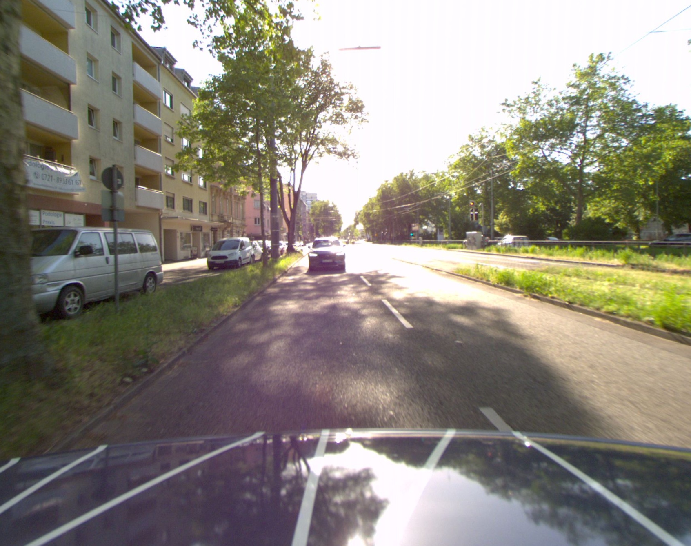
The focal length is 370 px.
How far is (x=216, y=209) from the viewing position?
4062 centimetres

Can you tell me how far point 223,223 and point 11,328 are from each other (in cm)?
3726

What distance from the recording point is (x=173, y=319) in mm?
7021

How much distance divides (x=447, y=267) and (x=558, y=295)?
9338 millimetres

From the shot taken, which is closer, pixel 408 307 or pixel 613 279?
pixel 408 307

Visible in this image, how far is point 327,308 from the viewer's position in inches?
358

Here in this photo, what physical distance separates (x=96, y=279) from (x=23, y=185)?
11297mm

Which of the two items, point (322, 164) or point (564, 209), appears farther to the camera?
point (564, 209)

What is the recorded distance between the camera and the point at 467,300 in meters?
9.58

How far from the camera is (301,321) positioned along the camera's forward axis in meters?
7.74

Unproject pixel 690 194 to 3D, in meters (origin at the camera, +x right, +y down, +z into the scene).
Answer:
(36.87, -8.56, 41.67)

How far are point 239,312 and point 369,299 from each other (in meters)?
3.51

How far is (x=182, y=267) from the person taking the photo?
2388 cm

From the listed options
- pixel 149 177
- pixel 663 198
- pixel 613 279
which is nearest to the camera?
pixel 613 279

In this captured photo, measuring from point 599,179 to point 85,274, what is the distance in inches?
1656

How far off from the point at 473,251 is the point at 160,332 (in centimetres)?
2919

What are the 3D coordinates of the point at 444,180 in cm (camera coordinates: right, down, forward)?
(1846, -1766, 7089)

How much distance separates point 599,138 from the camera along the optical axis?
35697 millimetres

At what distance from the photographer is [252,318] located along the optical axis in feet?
27.2

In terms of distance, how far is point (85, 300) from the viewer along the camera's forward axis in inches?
286

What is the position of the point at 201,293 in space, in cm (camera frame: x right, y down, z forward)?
(-351, 48, 882)

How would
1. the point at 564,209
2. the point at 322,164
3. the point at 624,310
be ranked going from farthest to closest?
the point at 564,209 > the point at 322,164 > the point at 624,310

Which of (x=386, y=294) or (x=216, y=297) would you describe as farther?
(x=386, y=294)
